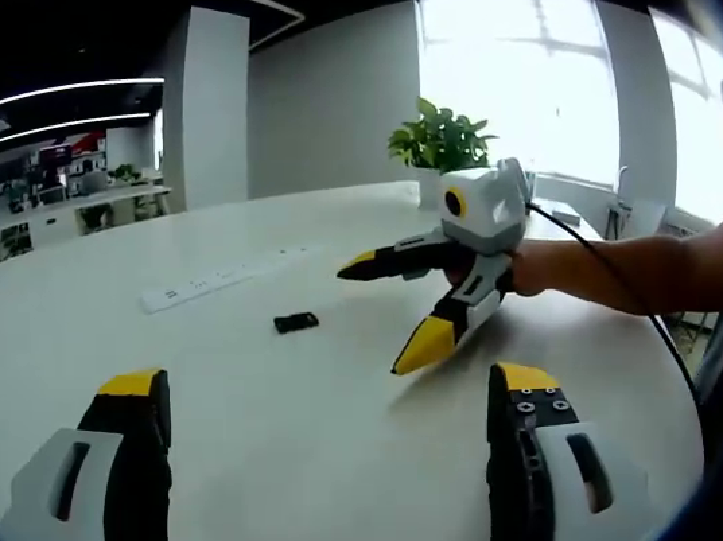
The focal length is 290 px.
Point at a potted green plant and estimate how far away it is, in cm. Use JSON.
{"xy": [439, 137], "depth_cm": 82.9}
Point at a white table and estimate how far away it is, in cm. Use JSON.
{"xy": [283, 440], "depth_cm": 14.1}
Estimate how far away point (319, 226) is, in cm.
62.9
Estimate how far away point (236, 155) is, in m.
2.54
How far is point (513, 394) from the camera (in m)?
0.07
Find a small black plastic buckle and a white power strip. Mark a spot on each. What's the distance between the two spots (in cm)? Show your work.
Small black plastic buckle: pixel (296, 323), depth: about 26.3 cm
White power strip: pixel (209, 283), depth: about 35.4 cm
Offset across the image: about 12.7 cm
Depth offset = 35.4 - 26.3 = 9.1 cm
Total distance = sqrt(offset across the image^2 + depth offset^2) = sqrt(12.7^2 + 9.1^2) = 15.6 cm
